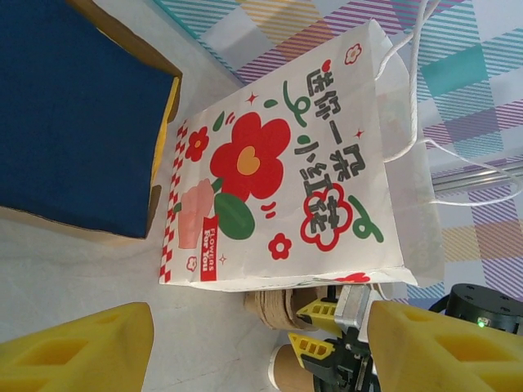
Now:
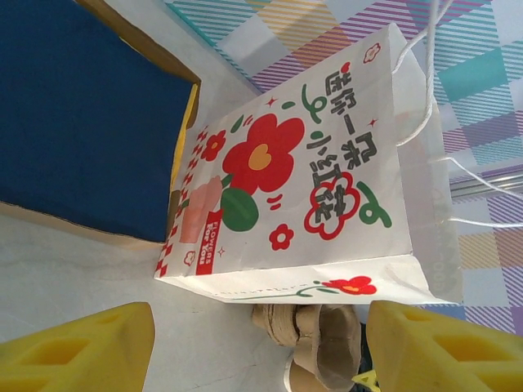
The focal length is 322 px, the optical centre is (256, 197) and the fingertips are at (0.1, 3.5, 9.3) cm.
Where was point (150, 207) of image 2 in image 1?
[130, 202]
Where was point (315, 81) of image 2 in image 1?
[295, 78]
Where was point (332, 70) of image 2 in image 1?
[312, 67]
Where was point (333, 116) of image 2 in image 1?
[319, 120]
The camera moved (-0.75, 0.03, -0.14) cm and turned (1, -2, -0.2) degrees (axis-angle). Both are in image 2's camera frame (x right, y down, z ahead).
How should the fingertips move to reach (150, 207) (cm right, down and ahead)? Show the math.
Same point in image 1: (130, 202)
Lens distortion: small
Corrected for the turn = (130, 202) rotated by (-1, 2, 0.2) degrees = (143, 207)
Parallax in x = 143 - 150 = -7 px, too small to triangulate
Estimated depth ≈ 31.4 cm
Right of the camera = (x - centre x) · depth / focal length = (150 - 256) · 31.4 / 322 = -10.3 cm
Down from the camera = (y - centre y) · depth / focal length = (207 - 197) · 31.4 / 322 = 1.0 cm
From the fingertips = (right, down, depth) - fingertips = (-10.3, 1.0, 31.4) - (0.1, 3.5, 9.3) = (-10.4, -2.5, 22.1) cm
Would closing now pinch that exact spot? no
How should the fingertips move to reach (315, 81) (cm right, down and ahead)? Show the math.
Same point in image 1: (295, 78)
Lens distortion: small
Corrected for the turn = (295, 78) rotated by (-1, 2, 0.2) degrees = (307, 84)
Parallax in x = 307 - 315 = -8 px, too small to triangulate
Estimated depth ≈ 29.5 cm
Right of the camera = (x - centre x) · depth / focal length = (315 - 256) · 29.5 / 322 = 5.4 cm
Down from the camera = (y - centre y) · depth / focal length = (81 - 197) · 29.5 / 322 = -10.6 cm
From the fingertips = (right, down, depth) - fingertips = (5.4, -10.6, 29.5) - (0.1, 3.5, 9.3) = (5.3, -14.1, 20.2) cm
Would closing now pinch that exact spot? no
